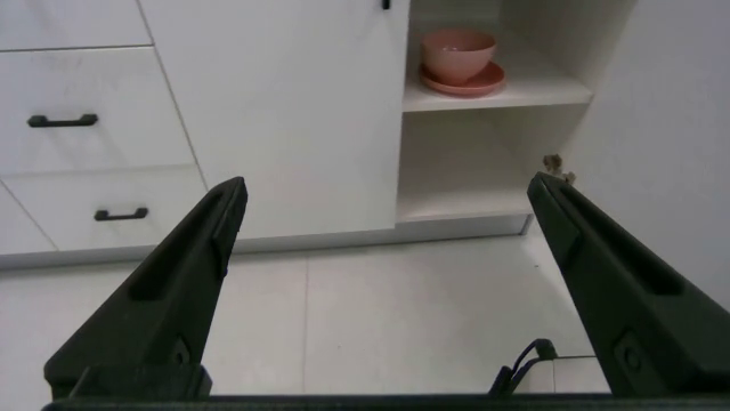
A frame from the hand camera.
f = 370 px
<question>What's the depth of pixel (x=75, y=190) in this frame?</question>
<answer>724 mm</answer>
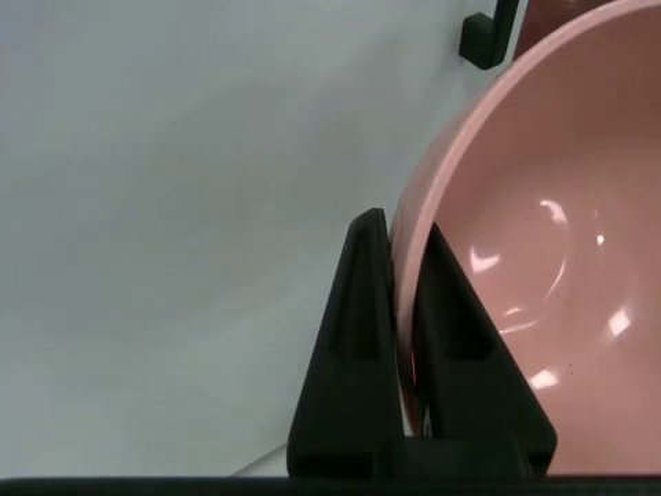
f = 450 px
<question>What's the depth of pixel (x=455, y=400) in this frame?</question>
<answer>69 mm</answer>
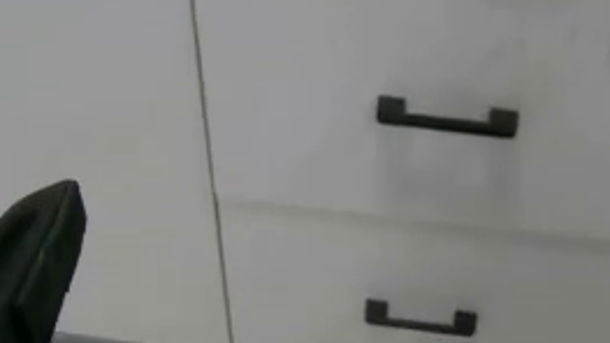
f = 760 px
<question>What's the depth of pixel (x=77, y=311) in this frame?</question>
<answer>769 mm</answer>
